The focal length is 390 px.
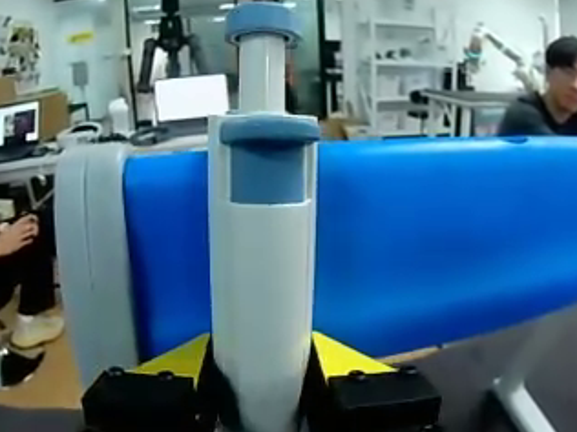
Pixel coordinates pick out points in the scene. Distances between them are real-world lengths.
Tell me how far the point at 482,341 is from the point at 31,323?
1.715m

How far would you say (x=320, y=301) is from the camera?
11.1 centimetres

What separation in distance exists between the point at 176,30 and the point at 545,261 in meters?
2.915

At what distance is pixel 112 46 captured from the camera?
15.771 feet

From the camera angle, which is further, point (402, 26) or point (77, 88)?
point (77, 88)

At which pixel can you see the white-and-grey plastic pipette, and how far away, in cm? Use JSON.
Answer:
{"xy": [262, 230], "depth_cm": 8.2}

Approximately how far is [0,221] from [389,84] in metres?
4.157

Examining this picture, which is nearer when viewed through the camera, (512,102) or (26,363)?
(512,102)

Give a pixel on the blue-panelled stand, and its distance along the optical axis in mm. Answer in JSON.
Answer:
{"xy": [477, 237], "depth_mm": 116}

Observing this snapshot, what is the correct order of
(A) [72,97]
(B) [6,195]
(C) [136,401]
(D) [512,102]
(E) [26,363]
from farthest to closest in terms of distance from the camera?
(A) [72,97] > (B) [6,195] > (E) [26,363] > (D) [512,102] > (C) [136,401]

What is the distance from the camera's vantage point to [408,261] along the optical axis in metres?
0.113

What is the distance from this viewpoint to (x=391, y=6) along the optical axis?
13.007 feet

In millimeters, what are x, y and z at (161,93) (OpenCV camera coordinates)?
(-599, -580, 1708)

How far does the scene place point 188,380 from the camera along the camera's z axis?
0.081 m

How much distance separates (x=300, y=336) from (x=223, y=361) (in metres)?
0.020

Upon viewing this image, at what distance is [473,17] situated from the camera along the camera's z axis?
4213 mm

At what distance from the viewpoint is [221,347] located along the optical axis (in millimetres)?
91

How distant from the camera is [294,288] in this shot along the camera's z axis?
3.45 inches

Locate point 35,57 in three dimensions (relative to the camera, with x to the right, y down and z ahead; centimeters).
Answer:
(-313.7, -196.1, 378.8)
